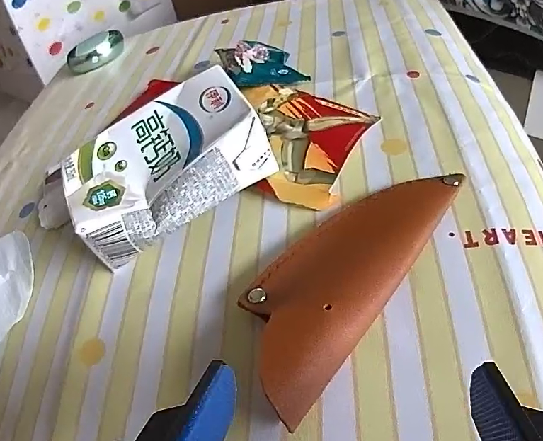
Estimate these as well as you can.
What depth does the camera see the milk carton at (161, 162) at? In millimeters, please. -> 211 mm
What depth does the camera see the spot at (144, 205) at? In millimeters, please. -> 202 mm
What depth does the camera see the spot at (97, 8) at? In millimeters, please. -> 1327 mm
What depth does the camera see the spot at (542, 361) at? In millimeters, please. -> 134 mm
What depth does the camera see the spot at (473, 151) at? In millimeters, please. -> 216 mm
